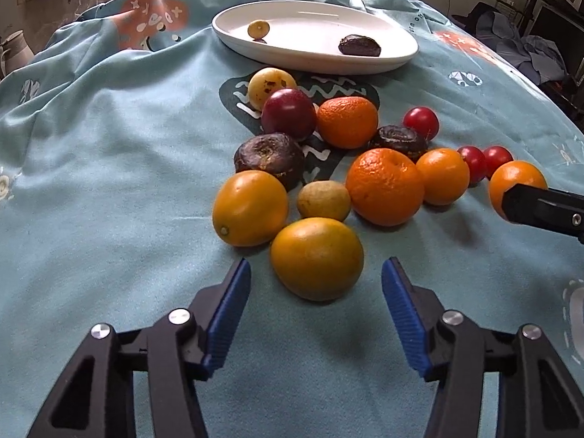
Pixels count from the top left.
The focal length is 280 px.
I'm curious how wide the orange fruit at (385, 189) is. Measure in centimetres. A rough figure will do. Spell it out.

Four centimetres

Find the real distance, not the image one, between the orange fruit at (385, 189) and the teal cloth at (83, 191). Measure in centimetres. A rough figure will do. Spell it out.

Nineteen centimetres

